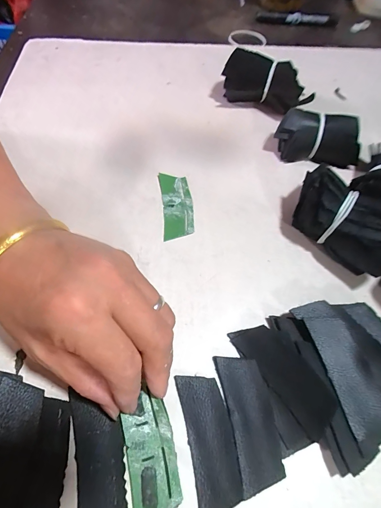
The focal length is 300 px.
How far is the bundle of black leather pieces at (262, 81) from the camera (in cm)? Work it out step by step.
Edges: (222, 72), (314, 95)
True span ≈ 10.8 cm
Apparent span = sqrt((314 - 222)^2 + (95 - 72)^2) = 95 px
Distance from the camera = focal length * true span / apparent span = 300 * 10.8 / 95 = 34.1 cm
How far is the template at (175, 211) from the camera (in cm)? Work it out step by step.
Edges: (170, 175), (176, 239)
True span ≈ 5.9 cm
Apparent span = sqrt((176 - 170)^2 + (239 - 175)^2) = 64 px
Distance from the camera = focal length * true span / apparent span = 300 * 5.9 / 64 = 27.7 cm
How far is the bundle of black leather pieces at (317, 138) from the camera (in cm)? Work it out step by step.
Edges: (274, 135), (360, 144)
True span ≈ 8.7 cm
Apparent span = sqrt((360 - 274)^2 + (144 - 135)^2) = 86 px
Distance from the camera = focal length * true span / apparent span = 300 * 8.7 / 86 = 30.3 cm
